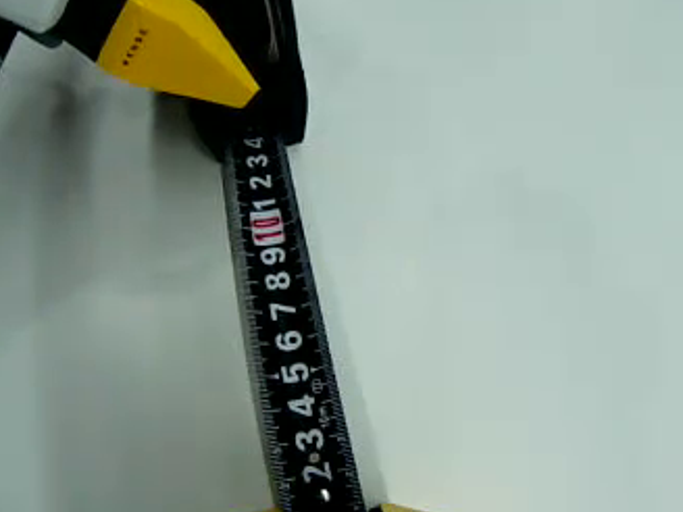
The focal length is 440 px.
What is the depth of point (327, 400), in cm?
12.2
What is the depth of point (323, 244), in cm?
15.4
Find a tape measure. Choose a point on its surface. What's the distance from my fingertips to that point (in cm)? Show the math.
Where the fingertips would meet: pixel (348, 503), depth ≈ 12.5 cm
Tape measure: pixel (298, 406), depth ≈ 12.1 cm
Forward = object depth − fingertip depth = 12.1 − 12.5 = -0.4 cm
Right of the fingertips ≈ -1.4 cm
Down from the fingertips ≈ -3.3 cm
Total distance = √(forward² + right² + down²) = √((-0.4)² + (-1.4)² + (-3.3)²) = 3.6 cm
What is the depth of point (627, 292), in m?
0.143
